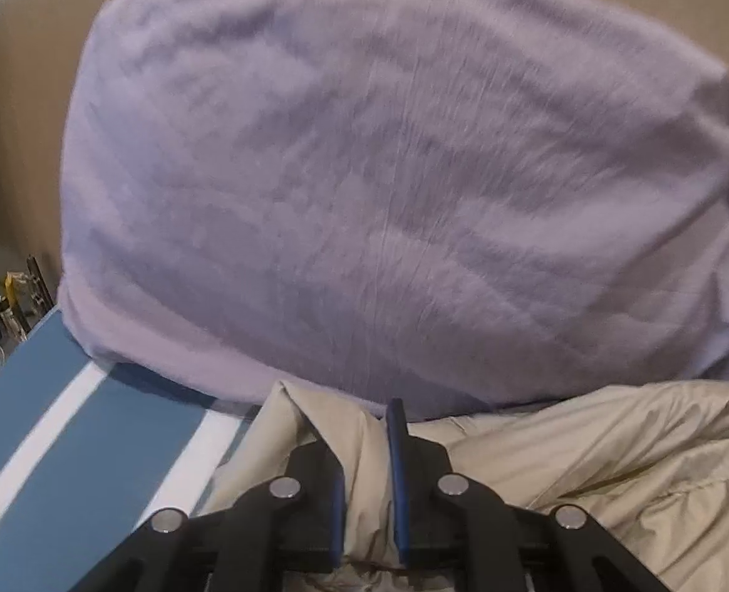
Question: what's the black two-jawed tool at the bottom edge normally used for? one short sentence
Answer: It's used for gripping and holding objects.

Question: The surface at (652,114) closer than the surface at (180,42)? Answer yes or no.
Answer: yes

Question: Depth to the surface at (432,193), please. Measure in cm.
Answer: 19.0 centimeters

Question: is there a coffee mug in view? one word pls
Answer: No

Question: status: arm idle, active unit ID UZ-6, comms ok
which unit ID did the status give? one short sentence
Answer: The active unit ID is UZ-6.

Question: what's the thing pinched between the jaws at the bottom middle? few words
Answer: beige fabric

